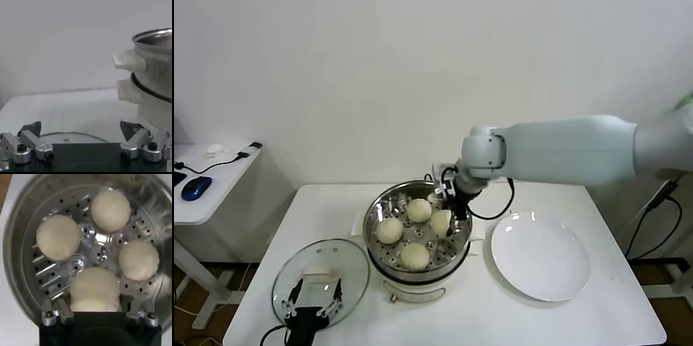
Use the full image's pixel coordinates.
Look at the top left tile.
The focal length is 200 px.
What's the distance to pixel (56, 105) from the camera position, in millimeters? approximately 641 millimeters
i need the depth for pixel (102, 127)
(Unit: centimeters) approximately 50.5 centimeters
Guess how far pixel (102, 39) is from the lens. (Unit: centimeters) approximately 67.5 centimeters
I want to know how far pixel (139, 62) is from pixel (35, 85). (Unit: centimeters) approximately 50.0 centimeters
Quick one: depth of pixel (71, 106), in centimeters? approximately 62.4 centimeters
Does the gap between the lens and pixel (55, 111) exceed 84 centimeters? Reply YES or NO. NO
